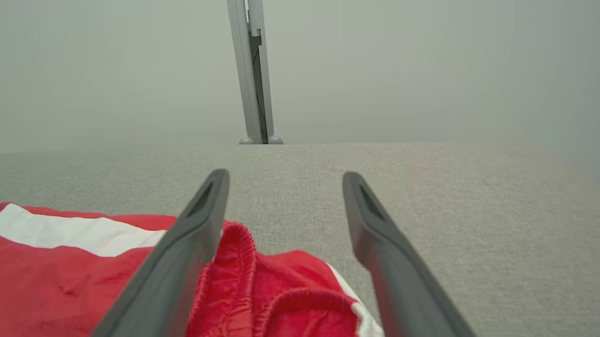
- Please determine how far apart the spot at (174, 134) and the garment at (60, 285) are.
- 608 mm
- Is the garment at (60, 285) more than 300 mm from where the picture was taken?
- no
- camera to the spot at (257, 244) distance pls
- 248 mm
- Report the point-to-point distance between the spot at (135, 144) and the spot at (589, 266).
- 868 mm
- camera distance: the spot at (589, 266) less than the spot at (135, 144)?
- yes
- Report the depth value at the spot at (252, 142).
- 756 mm
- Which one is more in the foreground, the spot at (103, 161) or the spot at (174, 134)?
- the spot at (103, 161)
